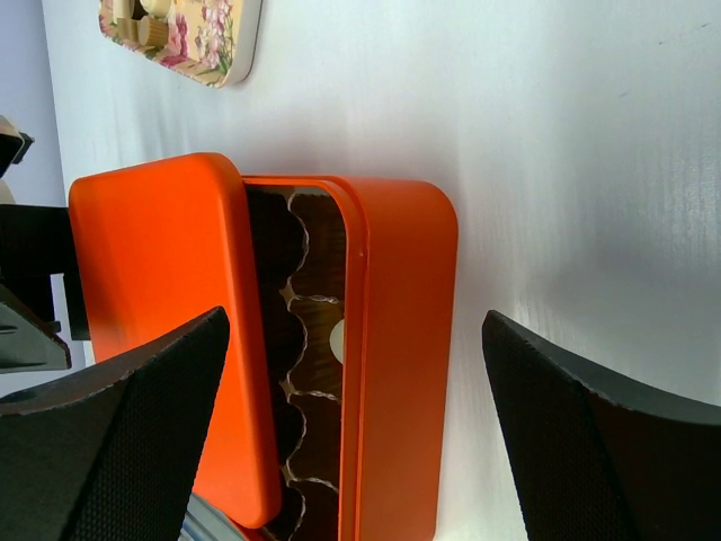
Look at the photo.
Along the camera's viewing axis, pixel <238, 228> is 17.1 cm out.
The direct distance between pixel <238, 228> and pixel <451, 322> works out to 9.4 cm.
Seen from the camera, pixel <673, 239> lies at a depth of 12.6 cm.
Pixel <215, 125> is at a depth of 31.9 cm.
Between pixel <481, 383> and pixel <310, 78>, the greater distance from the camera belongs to pixel <310, 78>.
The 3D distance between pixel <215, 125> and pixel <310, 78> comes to 11.4 cm.
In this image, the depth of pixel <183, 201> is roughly 18.6 cm.
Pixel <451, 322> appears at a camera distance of 18.4 cm.
